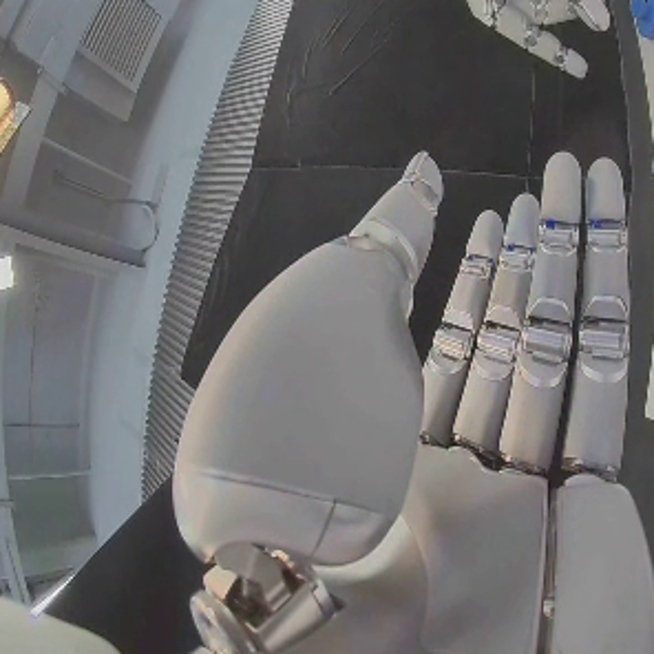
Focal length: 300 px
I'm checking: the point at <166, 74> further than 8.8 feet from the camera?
no
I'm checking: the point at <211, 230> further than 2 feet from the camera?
yes
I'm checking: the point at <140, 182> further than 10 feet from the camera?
no
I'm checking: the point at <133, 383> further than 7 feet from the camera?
no
